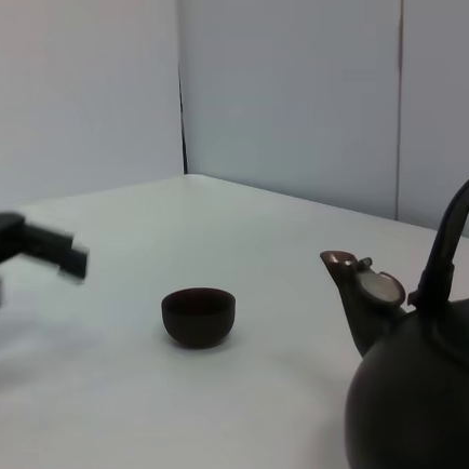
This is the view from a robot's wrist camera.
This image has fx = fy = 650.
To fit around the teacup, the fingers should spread 4.7 centimeters.
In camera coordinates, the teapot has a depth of 21.6 centimeters.
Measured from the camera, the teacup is 42.4 centimeters away.
